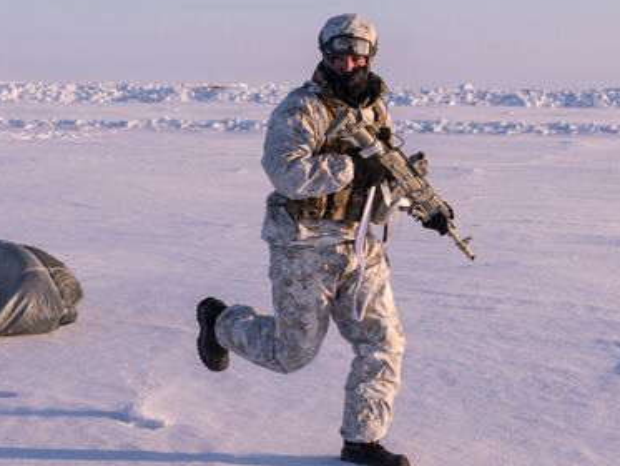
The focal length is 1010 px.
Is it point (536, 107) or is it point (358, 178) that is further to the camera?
point (536, 107)

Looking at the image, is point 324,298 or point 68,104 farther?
point 68,104

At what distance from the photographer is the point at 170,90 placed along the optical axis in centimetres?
6512

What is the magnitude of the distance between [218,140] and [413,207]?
2326 cm

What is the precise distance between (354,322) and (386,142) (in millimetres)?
680

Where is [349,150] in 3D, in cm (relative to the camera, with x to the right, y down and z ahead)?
(15, -30, 371)

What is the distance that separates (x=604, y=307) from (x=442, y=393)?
229 centimetres

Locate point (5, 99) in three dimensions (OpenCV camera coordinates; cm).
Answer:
(-1873, -824, 6217)

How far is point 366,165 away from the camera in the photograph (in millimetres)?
3709

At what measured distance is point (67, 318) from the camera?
231 inches

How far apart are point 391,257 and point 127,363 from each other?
389cm

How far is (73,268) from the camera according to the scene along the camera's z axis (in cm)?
789

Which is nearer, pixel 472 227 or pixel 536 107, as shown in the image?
pixel 472 227

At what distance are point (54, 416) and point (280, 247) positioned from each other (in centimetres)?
133

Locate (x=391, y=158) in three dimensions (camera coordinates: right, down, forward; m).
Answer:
(0.30, -0.27, 3.73)

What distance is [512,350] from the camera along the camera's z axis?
18.1 ft

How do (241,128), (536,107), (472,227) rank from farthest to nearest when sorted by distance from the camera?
(536,107)
(241,128)
(472,227)

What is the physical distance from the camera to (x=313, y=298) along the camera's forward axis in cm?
370

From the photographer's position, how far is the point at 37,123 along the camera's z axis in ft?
112

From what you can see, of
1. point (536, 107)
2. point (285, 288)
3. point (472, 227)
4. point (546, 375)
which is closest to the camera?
point (285, 288)

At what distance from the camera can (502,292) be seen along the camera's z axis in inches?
280

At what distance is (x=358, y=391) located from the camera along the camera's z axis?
12.2ft

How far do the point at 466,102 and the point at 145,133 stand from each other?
37555 millimetres
